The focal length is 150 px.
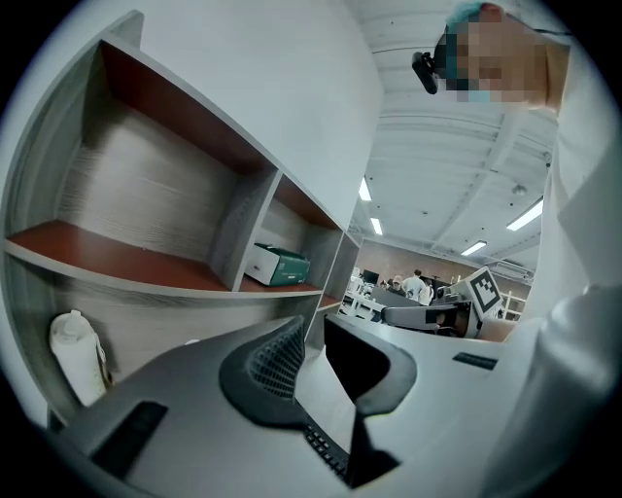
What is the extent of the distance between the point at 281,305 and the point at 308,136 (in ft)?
1.871

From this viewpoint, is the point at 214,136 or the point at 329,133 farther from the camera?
the point at 329,133

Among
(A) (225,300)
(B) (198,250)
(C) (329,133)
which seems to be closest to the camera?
(B) (198,250)

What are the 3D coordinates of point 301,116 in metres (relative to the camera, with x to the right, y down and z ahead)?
(-0.031, -0.385, 0.344)

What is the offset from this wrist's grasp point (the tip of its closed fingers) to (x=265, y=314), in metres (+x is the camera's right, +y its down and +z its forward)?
(-0.159, 0.166, 0.333)

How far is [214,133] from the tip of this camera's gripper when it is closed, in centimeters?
25.3

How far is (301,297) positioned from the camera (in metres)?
0.478

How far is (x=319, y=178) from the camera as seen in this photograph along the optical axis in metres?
0.488

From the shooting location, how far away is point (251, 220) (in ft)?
0.675

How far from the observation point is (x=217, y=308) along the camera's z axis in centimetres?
29.8

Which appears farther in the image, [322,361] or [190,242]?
[322,361]

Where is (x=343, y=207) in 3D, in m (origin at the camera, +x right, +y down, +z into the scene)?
(0.155, -0.198, 0.703)

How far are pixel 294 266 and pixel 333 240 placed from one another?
18.4 centimetres

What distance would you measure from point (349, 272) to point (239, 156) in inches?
23.21

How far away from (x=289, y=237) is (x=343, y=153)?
0.460m

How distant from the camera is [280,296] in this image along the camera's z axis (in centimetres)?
27.7

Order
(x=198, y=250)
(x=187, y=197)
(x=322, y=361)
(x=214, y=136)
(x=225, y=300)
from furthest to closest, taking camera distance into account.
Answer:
1. (x=322, y=361)
2. (x=225, y=300)
3. (x=198, y=250)
4. (x=187, y=197)
5. (x=214, y=136)

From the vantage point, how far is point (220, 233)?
247 millimetres

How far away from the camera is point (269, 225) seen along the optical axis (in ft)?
1.231

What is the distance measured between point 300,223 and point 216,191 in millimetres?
279

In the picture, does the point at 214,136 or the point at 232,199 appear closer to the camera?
the point at 214,136

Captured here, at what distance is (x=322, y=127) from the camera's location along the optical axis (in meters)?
0.427

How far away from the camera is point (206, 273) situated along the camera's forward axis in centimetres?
20.6

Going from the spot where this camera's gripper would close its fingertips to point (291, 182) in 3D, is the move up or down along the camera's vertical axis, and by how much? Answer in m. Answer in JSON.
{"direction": "up", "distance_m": 0.168}

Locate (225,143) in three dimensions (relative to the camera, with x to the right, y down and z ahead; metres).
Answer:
(-0.123, -0.149, 0.166)

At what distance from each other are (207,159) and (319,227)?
37.9 centimetres

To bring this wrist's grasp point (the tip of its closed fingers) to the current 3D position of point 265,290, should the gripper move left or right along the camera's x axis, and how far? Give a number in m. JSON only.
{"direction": "left", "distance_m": 0.093}
